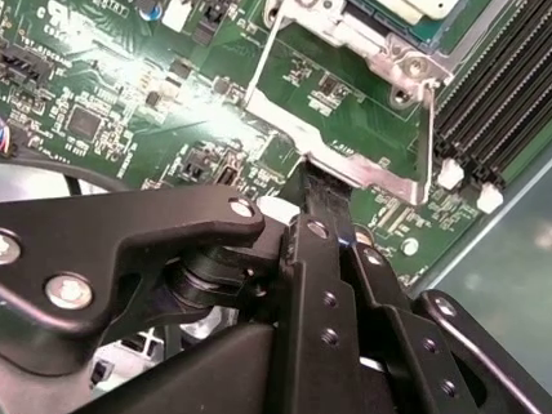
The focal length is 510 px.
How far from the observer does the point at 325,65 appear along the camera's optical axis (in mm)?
191

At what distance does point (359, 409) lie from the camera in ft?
0.233

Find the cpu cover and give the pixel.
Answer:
(377,165)

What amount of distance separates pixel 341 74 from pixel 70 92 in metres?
0.104

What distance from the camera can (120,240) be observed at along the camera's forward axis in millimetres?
85

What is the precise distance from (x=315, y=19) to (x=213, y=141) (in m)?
0.061

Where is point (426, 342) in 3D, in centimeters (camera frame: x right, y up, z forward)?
(2.9, -2.6, 9.6)

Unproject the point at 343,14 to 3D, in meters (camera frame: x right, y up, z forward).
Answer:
(0.023, 0.066, 0.177)

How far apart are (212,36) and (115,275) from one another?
117mm

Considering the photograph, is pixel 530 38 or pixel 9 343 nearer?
pixel 9 343

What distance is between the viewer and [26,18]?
18.4 centimetres

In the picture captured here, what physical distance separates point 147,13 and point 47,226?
0.115 metres

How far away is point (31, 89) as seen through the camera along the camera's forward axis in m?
0.197

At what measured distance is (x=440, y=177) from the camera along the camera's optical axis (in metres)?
0.195

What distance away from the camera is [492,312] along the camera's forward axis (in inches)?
7.57

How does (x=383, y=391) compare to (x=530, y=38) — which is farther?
(x=530, y=38)

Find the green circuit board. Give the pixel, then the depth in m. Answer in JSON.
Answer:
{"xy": [124, 74], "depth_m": 0.193}

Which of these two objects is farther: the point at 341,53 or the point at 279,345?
the point at 341,53

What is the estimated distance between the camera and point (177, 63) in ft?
0.624
